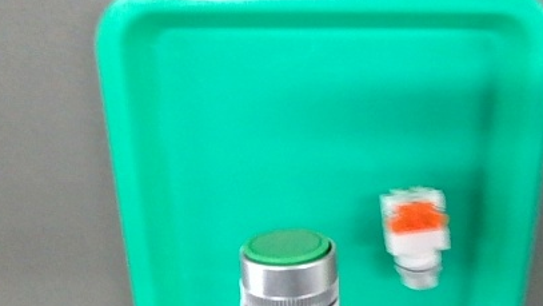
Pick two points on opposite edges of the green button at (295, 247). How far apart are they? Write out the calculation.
Physical size ≈ 2.5 cm
Edge pixels: (244, 247), (330, 247)
Size in pixels = 330 - 244 = 86 px
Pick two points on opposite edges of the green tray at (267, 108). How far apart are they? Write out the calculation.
Physical size ≈ 26.4 cm
Edge pixels: (119, 205), (538, 205)
Size in pixels = 538 - 119 = 419 px
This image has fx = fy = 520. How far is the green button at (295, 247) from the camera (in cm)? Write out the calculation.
Depth = focal length * physical size / size in pixels = 520 * 2.5 / 86 = 15.1 cm
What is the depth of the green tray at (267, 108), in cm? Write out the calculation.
Depth = focal length * physical size / size in pixels = 520 * 26.4 / 419 = 32.8 cm
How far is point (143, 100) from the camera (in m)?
0.319
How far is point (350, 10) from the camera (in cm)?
29.1
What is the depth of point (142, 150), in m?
0.324
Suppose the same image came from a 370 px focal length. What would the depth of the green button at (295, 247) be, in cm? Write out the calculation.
Depth = focal length * physical size / size in pixels = 370 * 2.5 / 86 = 10.8 cm
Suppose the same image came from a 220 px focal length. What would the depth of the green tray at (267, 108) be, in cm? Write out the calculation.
Depth = focal length * physical size / size in pixels = 220 * 26.4 / 419 = 13.9 cm
